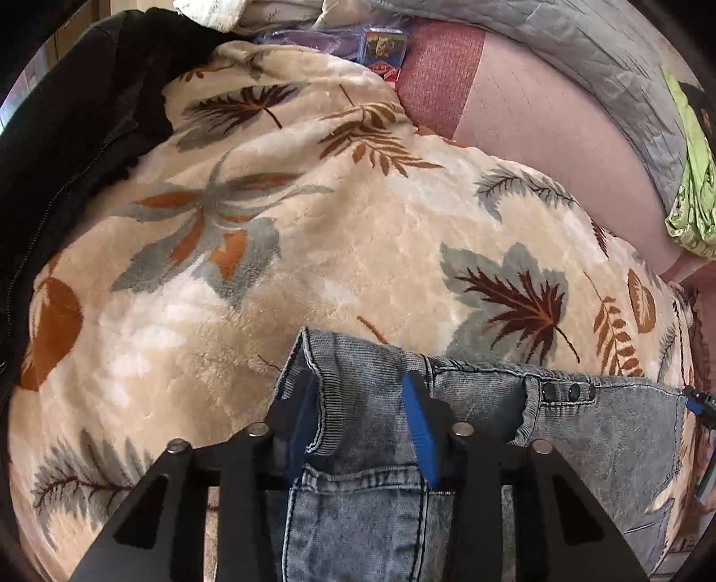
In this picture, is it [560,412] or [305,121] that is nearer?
[560,412]

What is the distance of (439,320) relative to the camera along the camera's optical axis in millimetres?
170

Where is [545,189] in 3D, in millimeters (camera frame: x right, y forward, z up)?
(252, 277, 157)

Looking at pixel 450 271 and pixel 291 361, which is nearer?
pixel 291 361

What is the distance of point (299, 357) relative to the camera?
13.1 centimetres

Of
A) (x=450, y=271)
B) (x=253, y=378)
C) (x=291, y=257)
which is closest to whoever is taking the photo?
(x=253, y=378)

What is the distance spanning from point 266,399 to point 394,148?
251 mm

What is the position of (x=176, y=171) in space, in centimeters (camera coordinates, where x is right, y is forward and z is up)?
(-15.5, 17.8, 11.7)

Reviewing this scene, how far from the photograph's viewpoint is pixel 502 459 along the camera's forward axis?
64 mm

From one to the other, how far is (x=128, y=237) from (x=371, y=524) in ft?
0.715

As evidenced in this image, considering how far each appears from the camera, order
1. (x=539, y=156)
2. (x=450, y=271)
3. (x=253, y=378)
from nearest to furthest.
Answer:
(x=253, y=378), (x=450, y=271), (x=539, y=156)

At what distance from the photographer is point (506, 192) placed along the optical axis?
25.3 centimetres

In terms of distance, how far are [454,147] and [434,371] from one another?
281 mm

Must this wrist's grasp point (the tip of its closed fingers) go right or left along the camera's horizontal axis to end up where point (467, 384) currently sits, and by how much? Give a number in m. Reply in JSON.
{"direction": "right", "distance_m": 0.061}

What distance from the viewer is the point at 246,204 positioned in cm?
17.0

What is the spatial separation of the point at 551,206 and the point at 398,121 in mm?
216

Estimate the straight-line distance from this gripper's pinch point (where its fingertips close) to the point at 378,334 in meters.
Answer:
0.036

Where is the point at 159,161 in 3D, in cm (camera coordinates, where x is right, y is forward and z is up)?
(-18.3, 17.9, 13.5)

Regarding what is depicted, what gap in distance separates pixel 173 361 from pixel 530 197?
35.9 centimetres

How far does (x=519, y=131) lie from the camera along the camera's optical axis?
0.269 metres

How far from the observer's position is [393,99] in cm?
27.8

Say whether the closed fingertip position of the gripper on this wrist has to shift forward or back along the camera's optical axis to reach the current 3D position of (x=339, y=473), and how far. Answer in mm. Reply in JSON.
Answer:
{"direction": "back", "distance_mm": 19}

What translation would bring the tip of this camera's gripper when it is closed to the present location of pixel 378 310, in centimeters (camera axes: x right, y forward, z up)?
(1.4, 3.4, 3.3)

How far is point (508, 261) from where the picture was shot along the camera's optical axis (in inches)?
8.16

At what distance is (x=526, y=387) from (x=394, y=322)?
95 millimetres

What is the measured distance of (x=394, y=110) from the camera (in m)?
0.270

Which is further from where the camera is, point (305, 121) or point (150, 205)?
point (305, 121)
